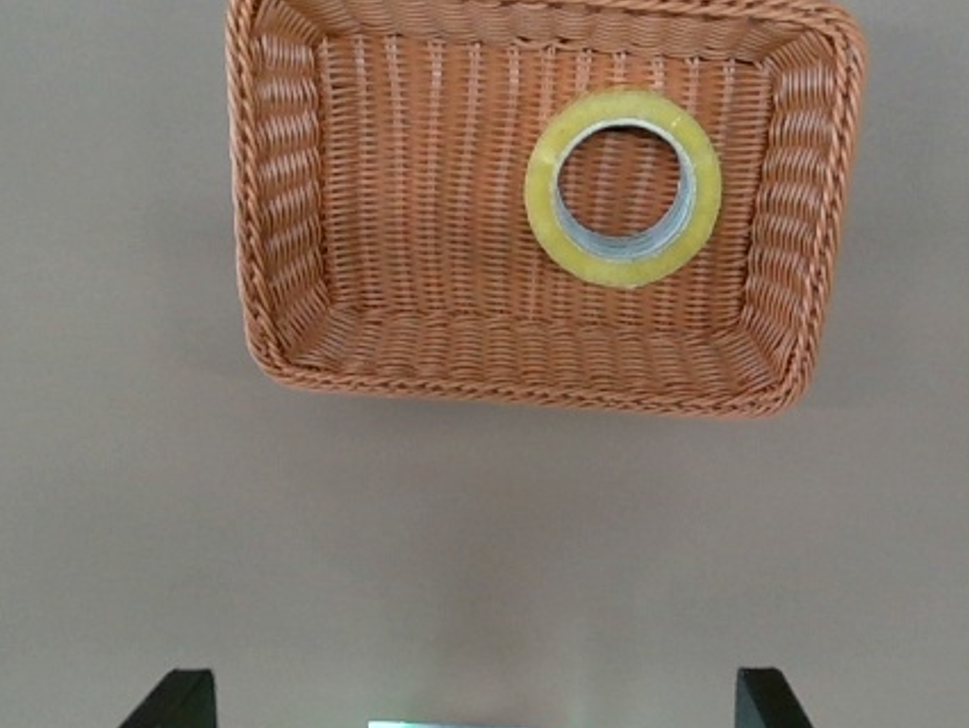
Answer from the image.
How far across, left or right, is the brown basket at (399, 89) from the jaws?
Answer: 72 mm to the left to line up with the brown basket.
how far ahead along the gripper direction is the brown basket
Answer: Still 381 mm.
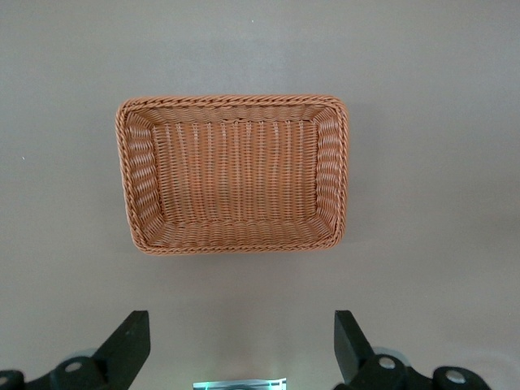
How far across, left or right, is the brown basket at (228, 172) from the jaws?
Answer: 48 mm to the left to line up with the brown basket.
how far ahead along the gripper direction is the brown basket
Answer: Still 378 mm.
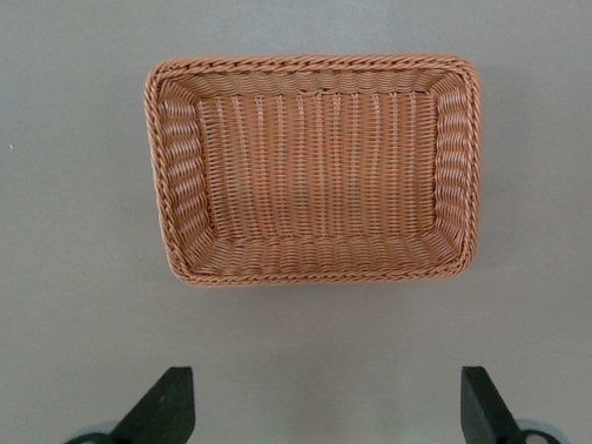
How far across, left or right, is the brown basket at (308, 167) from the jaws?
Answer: 48 mm to the left to line up with the brown basket.
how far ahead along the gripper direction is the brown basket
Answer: Still 378 mm.
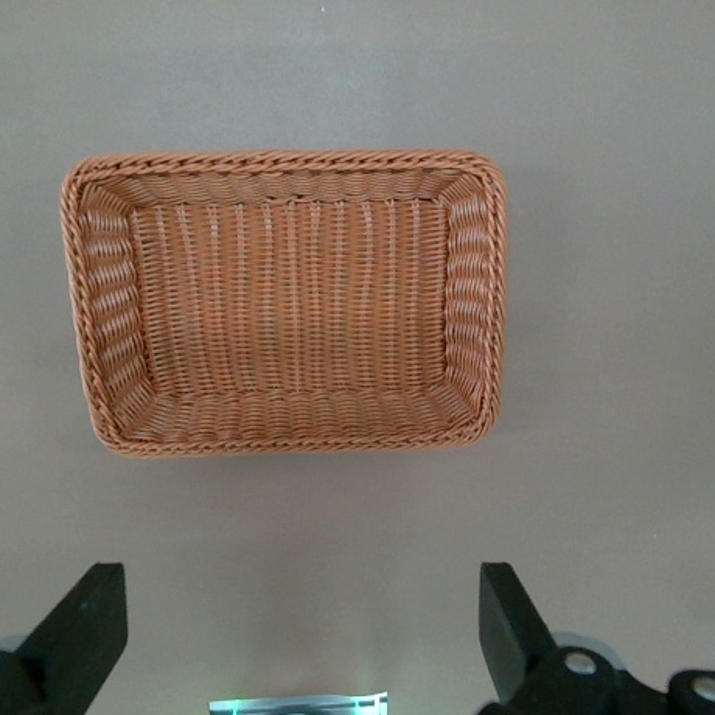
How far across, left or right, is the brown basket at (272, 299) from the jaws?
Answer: 52 mm to the left to line up with the brown basket.
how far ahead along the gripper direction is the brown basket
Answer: Still 377 mm.
